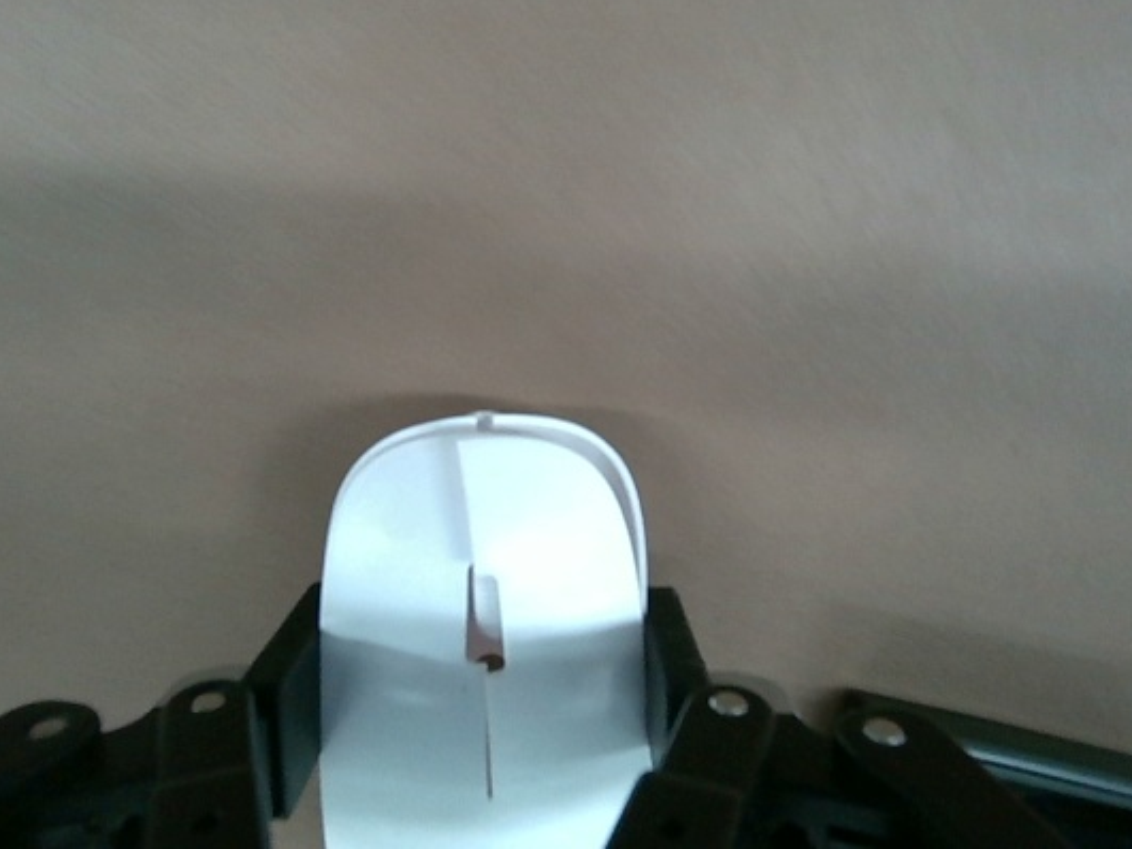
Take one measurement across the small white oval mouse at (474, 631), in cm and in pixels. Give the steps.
Actual span ≈ 5.1 cm
Edge pixels: (322, 631), (640, 631)
Span in pixels = 640 - 322 = 318 px
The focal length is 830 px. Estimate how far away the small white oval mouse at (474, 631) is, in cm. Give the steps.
Depth = focal length × actual span / span in pixels = 830 × 5.1 / 318 = 13.3 cm
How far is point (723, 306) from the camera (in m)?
0.159
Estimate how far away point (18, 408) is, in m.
0.160
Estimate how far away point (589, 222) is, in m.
0.156
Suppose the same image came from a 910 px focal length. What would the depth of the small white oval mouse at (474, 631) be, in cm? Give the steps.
Depth = focal length × actual span / span in pixels = 910 × 5.1 / 318 = 14.6 cm
